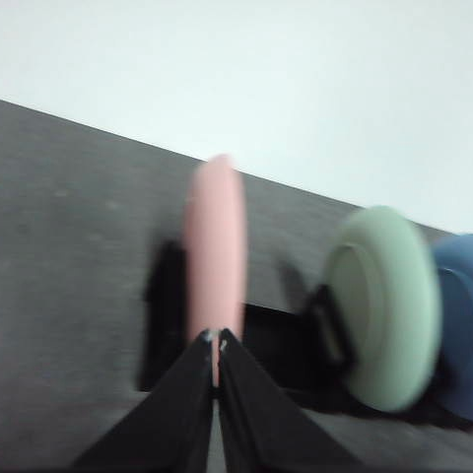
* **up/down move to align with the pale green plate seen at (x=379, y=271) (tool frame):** Down 0.091 m.
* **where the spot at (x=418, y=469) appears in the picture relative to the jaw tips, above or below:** Below.
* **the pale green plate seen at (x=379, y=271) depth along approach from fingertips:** 0.245 m.
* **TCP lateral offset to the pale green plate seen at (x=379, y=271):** Right 0.140 m.
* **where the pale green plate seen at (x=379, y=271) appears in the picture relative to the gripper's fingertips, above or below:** Above.
